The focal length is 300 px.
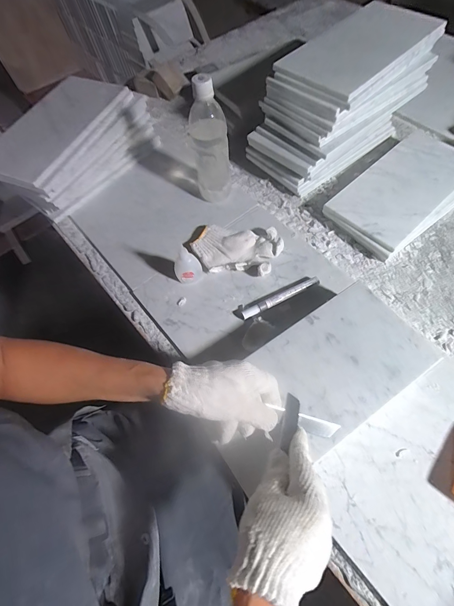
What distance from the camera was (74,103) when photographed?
0.654 meters

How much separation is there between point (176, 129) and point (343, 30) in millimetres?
400

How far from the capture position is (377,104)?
0.575m

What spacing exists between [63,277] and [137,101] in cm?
115.5

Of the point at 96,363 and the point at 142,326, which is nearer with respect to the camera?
the point at 96,363

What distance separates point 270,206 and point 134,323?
1.174 ft

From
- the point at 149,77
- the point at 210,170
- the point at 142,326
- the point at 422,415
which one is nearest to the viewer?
the point at 422,415

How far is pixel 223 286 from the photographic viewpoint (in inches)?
20.98

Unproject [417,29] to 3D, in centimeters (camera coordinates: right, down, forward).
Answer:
(33.7, -48.1, 56.0)

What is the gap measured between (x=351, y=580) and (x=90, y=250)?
0.660 m

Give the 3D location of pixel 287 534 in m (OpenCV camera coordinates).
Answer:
(0.050, 0.192, 0.238)

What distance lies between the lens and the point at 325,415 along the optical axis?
36.5 centimetres

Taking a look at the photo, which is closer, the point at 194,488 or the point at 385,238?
the point at 194,488

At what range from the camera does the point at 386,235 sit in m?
0.535

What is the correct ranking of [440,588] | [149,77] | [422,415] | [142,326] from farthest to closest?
[149,77], [142,326], [422,415], [440,588]

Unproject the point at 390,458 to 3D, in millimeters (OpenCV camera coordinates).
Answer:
(220, 208, 390)

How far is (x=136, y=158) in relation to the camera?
71.0 cm

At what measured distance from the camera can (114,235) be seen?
61.7 cm

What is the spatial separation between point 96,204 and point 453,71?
3.143 feet

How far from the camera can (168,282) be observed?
0.546m

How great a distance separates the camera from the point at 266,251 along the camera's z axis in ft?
1.816

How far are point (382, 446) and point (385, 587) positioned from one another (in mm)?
152

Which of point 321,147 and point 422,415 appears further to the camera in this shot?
point 321,147
